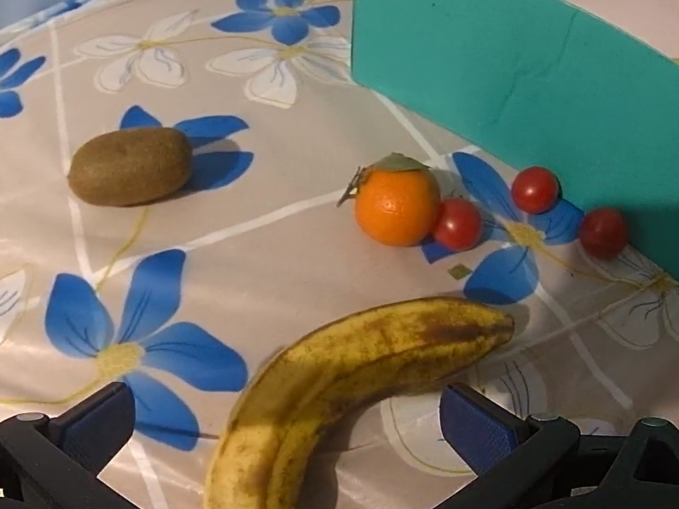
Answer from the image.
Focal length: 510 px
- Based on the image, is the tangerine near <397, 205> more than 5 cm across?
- No
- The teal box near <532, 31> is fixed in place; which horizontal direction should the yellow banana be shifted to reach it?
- Right
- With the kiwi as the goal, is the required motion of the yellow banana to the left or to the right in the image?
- Left
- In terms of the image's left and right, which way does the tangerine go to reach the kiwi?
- Left
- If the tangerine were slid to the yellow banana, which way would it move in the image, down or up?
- Down
